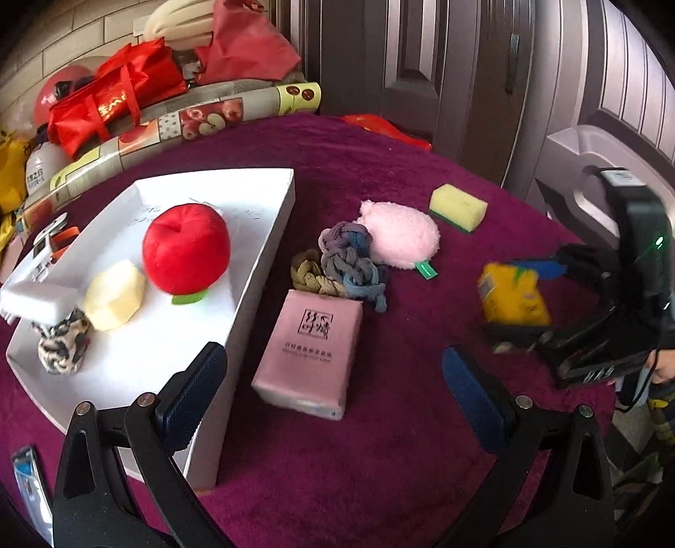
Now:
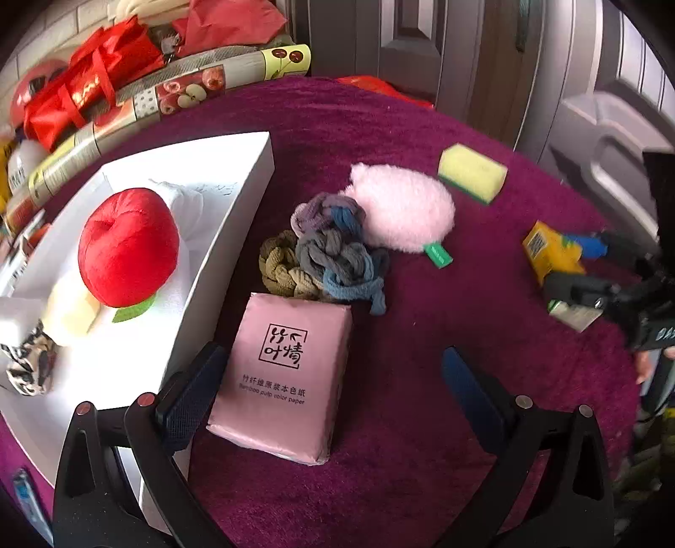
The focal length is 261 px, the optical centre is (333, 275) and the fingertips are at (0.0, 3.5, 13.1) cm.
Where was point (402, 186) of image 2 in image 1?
[399, 218]
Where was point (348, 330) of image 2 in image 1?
[360, 319]
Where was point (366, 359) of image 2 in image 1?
[372, 343]
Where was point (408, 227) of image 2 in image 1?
[403, 249]
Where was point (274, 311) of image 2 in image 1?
[307, 301]
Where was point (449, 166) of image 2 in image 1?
[438, 203]
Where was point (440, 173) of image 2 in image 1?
[430, 208]
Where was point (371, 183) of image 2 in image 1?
[376, 215]
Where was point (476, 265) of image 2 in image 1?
[457, 278]
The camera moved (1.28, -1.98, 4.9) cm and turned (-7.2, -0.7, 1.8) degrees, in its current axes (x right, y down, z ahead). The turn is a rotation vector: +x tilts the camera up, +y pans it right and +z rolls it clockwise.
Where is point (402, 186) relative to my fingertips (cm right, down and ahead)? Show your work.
Match in image 1: (399, 218)
Lens distortion: small
Without the rotation = (399, 218) rotated by (7.2, 0.7, -1.8) degrees = (402, 180)
Disparity in y = 180 − 186 = -6 px, too small to triangulate
Depth by eye ≈ 14.8 cm
Right of the camera ≈ 4.2 cm
Down from the camera ≈ -5.5 cm
Offset = (right, down, depth) − fingertips = (4.2, -5.5, 14.8) − (0.0, 3.5, 13.1) = (4.2, -9.0, 1.7) cm
Between the fingers? no
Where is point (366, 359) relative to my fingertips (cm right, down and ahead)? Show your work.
Match in image 1: (372, 343)
Lens distortion: small
Without the rotation = (372, 343) rotated by (7.2, 0.7, -1.8) degrees = (376, 308)
Disparity in y = 308 − 359 = -51 px
Pixels from centre = 308 − 275 = 33 px
Depth = (focal length × move down − pixels from centre × move ahead) ÷ disparity = (261 × (-1.98) − 33 × 4.9) ÷ (-51) = (-516.78 − 161.7) ÷ (-51) = -678.48 ÷ (-51) = 13.3 cm
Right of the camera ≈ 1.7 cm
Down from the camera ≈ 4.5 cm
Offset = (right, down, depth) − fingertips = (1.7, 4.5, 13.3) − (0.0, 3.5, 13.1) = (1.7, 1.0, 0.2) cm
Between the fingers? maybe
